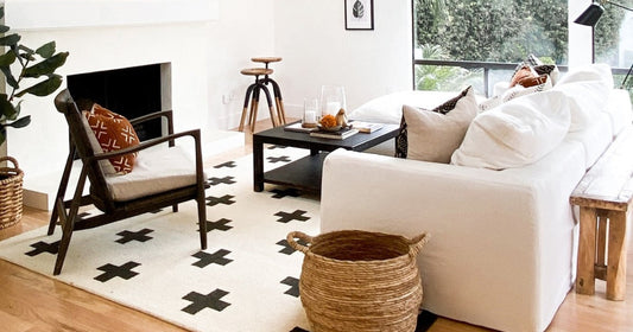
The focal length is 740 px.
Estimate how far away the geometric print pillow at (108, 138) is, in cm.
385.5
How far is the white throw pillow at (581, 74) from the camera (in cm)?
423.4
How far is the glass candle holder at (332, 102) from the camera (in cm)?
493.0
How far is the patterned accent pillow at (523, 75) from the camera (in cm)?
480.5
